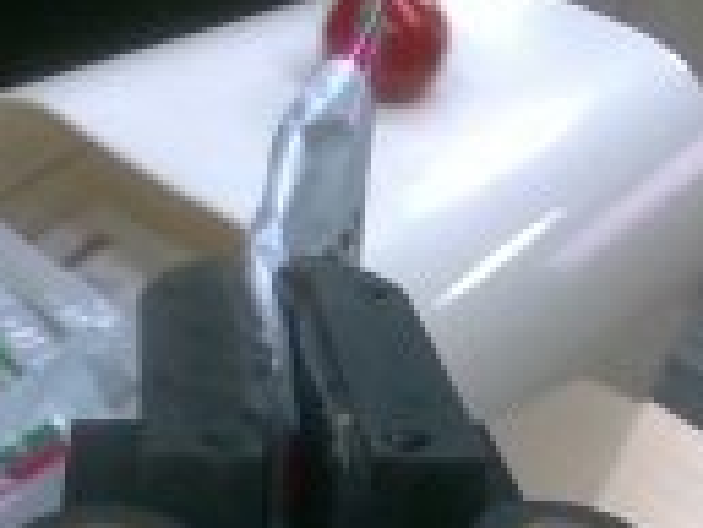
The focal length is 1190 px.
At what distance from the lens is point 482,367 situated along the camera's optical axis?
0.221m

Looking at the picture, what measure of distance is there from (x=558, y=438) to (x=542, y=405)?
0.101ft

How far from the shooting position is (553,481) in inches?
11.86

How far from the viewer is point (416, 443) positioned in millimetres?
79

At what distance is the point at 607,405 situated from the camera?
30.8 centimetres

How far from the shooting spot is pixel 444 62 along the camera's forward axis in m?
0.248

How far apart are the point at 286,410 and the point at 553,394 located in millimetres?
173

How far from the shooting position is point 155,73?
237 millimetres

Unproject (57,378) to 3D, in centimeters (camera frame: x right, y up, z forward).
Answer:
(-5.2, -2.0, 20.4)

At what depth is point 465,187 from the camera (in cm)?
23.1

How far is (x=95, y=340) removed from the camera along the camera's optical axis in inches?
8.35

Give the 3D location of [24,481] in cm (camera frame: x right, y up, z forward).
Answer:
(-5.6, -3.7, 19.7)

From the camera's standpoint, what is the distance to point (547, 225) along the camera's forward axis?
243mm

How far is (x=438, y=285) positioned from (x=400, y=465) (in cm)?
13.8

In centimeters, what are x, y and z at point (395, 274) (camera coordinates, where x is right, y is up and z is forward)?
(0.7, -0.2, 20.7)
